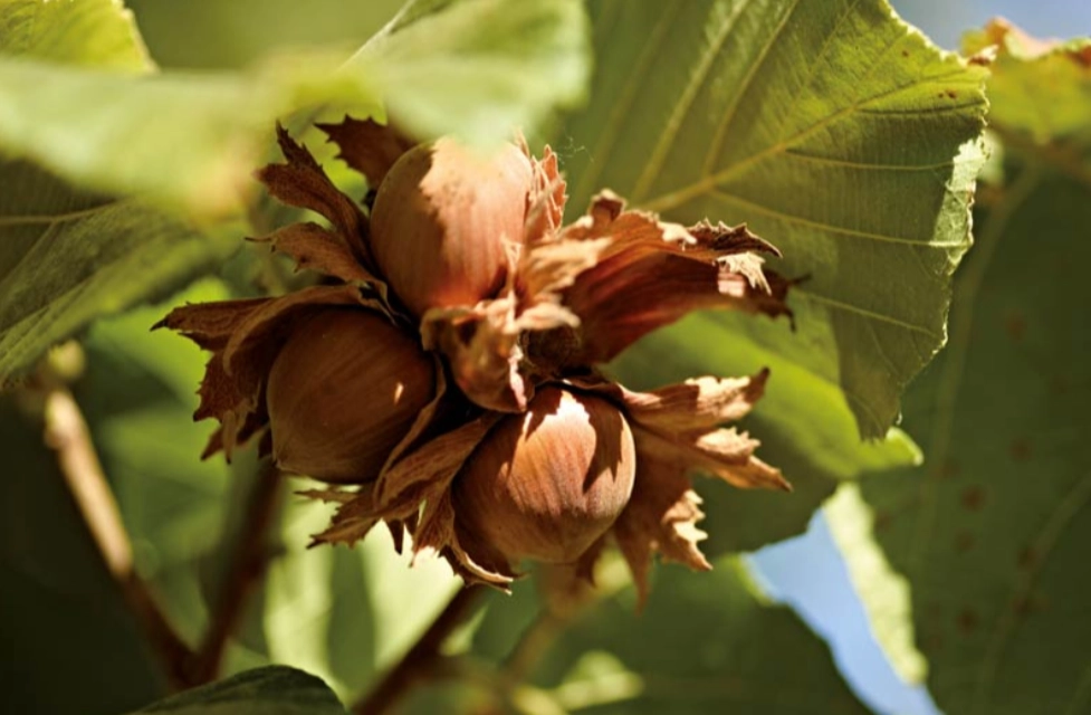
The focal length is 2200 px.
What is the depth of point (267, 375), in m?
0.221
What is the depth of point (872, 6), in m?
0.229
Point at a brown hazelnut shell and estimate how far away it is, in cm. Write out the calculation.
Pixel: (547, 479)
Opposite edges: (467, 546), (623, 417)
Size in the image = √((623 − 467)² + (546 − 417)²) = 202 px
Physical size ≈ 2.0 cm
Depth = focal length × physical size / size in the image = 2200 × 2.0 / 202 = 21.8 cm
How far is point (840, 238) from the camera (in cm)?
23.9
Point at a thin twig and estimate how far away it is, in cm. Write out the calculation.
Pixel: (108, 527)
Opposite edges: (48, 391), (182, 686)
Size in the image = √((182 − 48)² + (686 − 391)²) = 324 px
Physical size ≈ 4.5 cm
Depth = focal length × physical size / size in the image = 2200 × 4.5 / 324 = 30.6 cm
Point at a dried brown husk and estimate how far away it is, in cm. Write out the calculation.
Pixel: (510, 355)
Opposite edges: (175, 311), (761, 391)
Size in the image = √((761 − 175)² + (391 − 311)²) = 591 px
Physical size ≈ 5.9 cm
Depth = focal length × physical size / size in the image = 2200 × 5.9 / 591 = 22.0 cm
